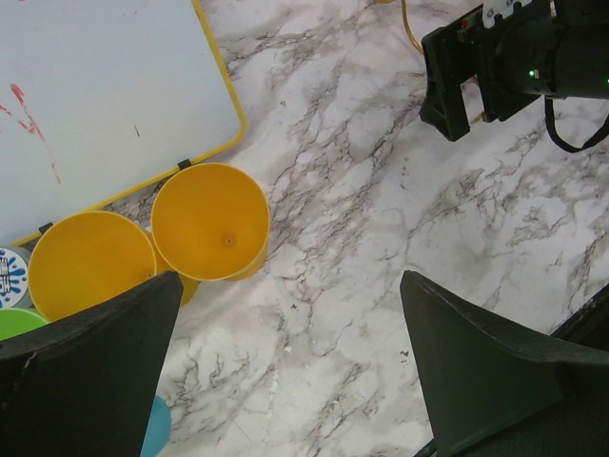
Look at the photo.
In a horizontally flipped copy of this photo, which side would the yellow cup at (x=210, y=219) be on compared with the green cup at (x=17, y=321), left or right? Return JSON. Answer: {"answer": "left"}
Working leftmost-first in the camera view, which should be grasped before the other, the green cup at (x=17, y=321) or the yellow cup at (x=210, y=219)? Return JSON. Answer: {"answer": "the green cup"}
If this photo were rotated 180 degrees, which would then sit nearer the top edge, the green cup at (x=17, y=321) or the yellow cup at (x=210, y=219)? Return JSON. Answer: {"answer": "the green cup"}
